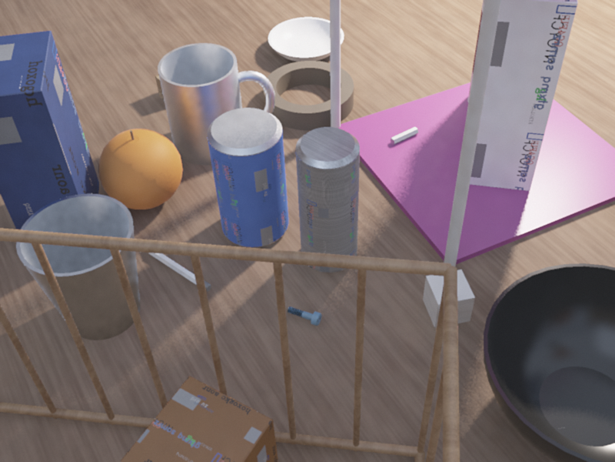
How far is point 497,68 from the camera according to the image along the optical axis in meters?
0.640

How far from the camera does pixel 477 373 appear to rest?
59.1 cm

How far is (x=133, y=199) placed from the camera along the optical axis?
699 millimetres

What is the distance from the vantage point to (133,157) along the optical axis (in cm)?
68.7

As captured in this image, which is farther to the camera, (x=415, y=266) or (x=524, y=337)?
(x=524, y=337)

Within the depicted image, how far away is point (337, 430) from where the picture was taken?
0.559 metres

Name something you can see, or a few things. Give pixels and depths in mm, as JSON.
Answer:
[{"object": "bolt", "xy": [306, 315], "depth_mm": 628}]

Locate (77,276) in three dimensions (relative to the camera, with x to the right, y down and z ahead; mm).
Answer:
(-175, 35, 548)

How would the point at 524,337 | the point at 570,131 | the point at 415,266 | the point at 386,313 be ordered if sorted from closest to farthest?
1. the point at 415,266
2. the point at 524,337
3. the point at 386,313
4. the point at 570,131

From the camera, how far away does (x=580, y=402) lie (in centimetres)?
56.5

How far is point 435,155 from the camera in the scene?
77.5 centimetres

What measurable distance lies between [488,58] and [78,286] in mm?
350

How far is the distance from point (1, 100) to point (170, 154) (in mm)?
173

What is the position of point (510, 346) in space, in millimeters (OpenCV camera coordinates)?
(162, 92, 577)

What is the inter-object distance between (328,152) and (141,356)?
23.3 centimetres

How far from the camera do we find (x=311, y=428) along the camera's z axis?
1.840 ft

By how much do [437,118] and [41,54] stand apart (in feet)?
1.401
